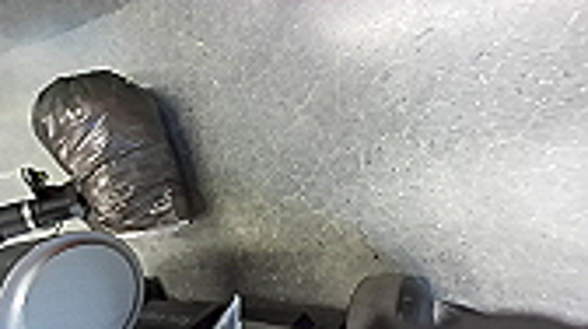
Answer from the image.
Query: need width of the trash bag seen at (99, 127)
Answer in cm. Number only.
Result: 17.4
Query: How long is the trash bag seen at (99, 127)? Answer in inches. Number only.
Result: 10.5
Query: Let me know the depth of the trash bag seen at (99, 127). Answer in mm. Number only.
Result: 498
